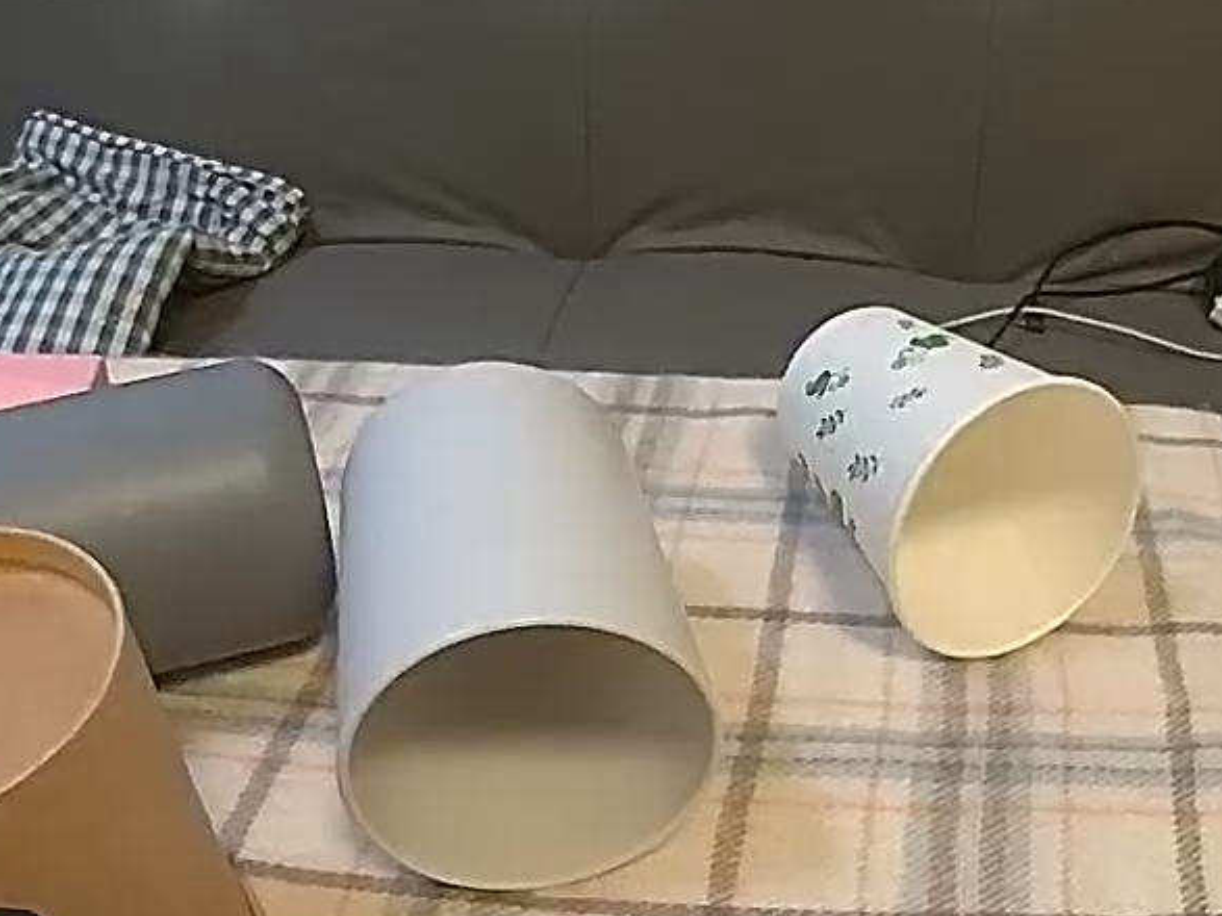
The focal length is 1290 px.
> If this photo were cut into a left photo and a right photo, which one, left or right, would the grey cup at column 186, row 477 mostly be missing from? Answer in JSON.
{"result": "right"}
> A curtain drawn sideways across the camera's view hides the white patterned cup at column 985, row 486 sooner than the grey cup at column 186, row 477. Was it drawn from the left or right? Answer in JSON.
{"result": "right"}
